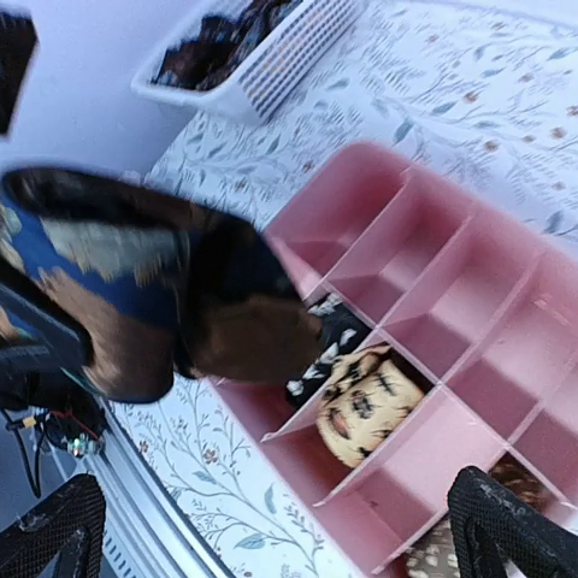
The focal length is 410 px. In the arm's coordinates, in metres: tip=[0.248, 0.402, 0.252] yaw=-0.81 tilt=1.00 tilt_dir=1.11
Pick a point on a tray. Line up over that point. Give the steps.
Tray: pixel (536, 355)
Where the gripper would land: (424, 473)
Gap right in the image ≈ 0.101 m
Gap up in the image ≈ 0.075 m
Image right, in the arm's axes = (cos(yaw), sin(yaw)) = (cos(-0.81), sin(-0.81)) = (0.689, -0.724)
Image up, in the arm's axes = (-sin(yaw), cos(yaw)) = (0.724, 0.689)
Move = gap right * image right + gap up * image up = 0.101 * (0.689, -0.724) + 0.075 * (0.724, 0.689) = (0.124, -0.021) m
New position = tip + move = (0.248, 0.402) + (0.124, -0.021) = (0.372, 0.381) m
Length of the move = sqrt(0.124^2 + (-0.021)^2) = 0.126 m
Lined up to begin with (within 0.02 m)? 0.126 >= 0.02, so no
